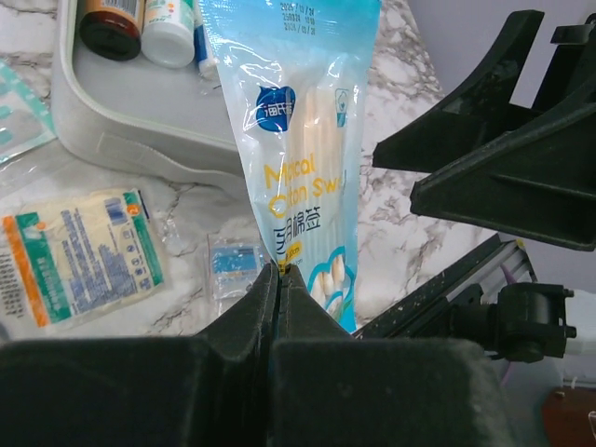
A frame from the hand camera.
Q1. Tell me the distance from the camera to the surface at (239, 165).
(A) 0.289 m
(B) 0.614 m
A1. A

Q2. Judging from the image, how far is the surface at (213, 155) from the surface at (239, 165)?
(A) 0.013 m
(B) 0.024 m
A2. B

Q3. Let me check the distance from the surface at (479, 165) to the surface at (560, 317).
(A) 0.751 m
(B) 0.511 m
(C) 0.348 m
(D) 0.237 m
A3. C

